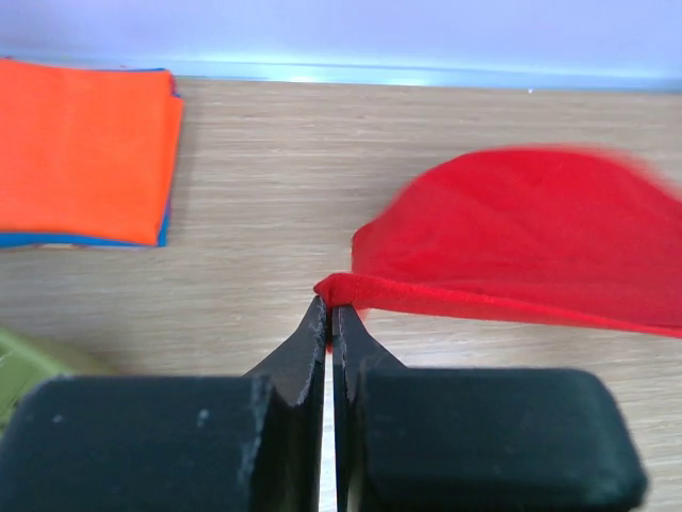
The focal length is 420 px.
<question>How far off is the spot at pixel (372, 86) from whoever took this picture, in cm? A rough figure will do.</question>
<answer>59 cm</answer>
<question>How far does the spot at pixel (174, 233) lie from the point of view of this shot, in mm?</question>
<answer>510 mm</answer>
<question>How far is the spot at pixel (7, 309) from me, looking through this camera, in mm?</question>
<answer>467 mm</answer>
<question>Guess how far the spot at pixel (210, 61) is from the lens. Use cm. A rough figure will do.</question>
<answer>56 cm</answer>
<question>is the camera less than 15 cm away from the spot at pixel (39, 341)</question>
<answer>nope</answer>
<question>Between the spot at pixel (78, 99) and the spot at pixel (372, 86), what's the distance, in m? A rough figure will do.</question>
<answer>0.37 m</answer>
